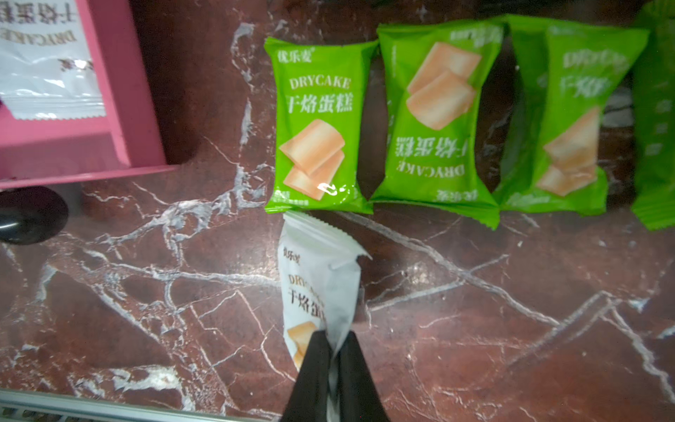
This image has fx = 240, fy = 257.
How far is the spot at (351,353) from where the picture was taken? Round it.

Approx. 3 inches

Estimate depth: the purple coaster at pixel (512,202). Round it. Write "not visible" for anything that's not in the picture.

not visible

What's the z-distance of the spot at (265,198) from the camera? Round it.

Approx. 5 inches

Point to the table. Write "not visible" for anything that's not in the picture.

(512,311)

